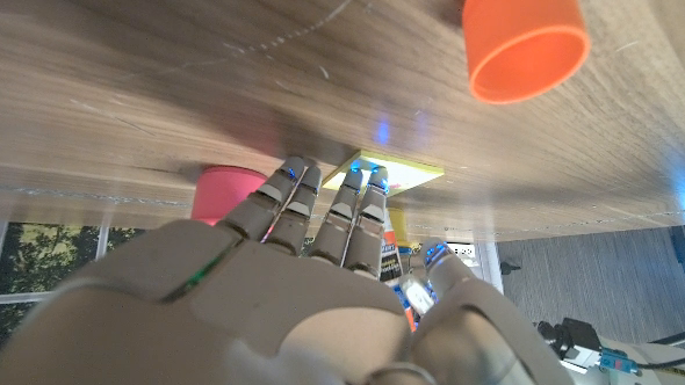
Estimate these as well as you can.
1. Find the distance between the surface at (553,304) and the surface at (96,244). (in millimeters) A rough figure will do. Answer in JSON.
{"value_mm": 2404}
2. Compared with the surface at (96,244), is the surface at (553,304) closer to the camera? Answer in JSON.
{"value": false}
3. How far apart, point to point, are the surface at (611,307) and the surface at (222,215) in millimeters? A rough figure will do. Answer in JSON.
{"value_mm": 2204}
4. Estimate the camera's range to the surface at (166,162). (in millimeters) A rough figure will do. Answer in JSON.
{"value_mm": 199}
